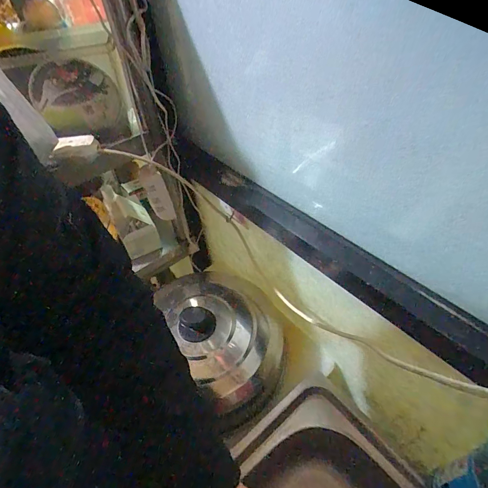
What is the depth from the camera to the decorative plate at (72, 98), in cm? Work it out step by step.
Edge pixels: (29, 98), (121, 98)
Real size across the view ≈ 15.1 cm
Size in pixels = 121 - 29 = 92 px
Focal length ≈ 330 px
Depth = focal length × real size / size in pixels = 330 × 15.1 / 92 = 54.2 cm
